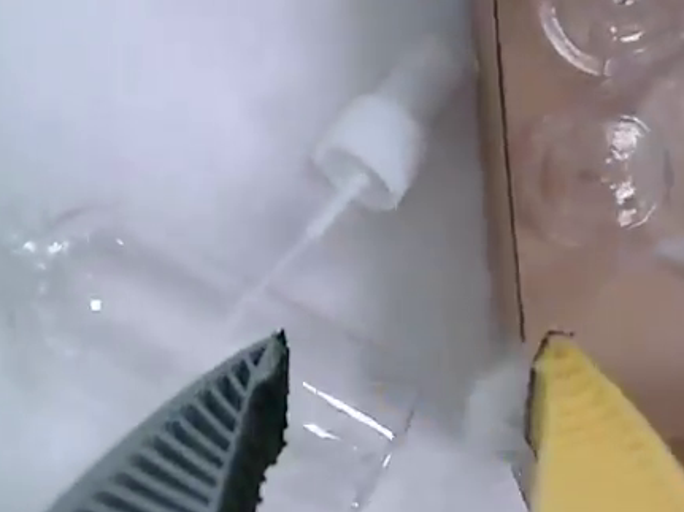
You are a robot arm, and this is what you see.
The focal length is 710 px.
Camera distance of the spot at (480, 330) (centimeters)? 19.7 centimeters
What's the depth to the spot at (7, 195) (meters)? 0.203 meters
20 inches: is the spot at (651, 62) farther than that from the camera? no
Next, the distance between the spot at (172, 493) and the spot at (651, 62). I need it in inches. 6.3 inches
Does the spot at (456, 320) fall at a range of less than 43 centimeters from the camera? yes
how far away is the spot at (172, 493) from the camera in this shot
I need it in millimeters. 94 millimeters
